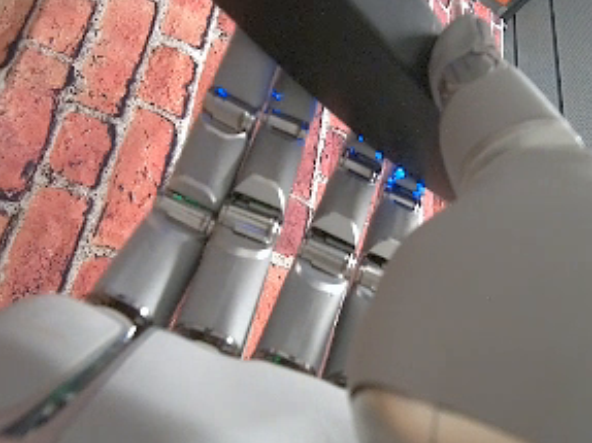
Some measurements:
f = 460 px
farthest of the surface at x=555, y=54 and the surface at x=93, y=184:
surface at x=555, y=54
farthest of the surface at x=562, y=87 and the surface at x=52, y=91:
surface at x=562, y=87
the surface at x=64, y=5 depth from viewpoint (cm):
61.7
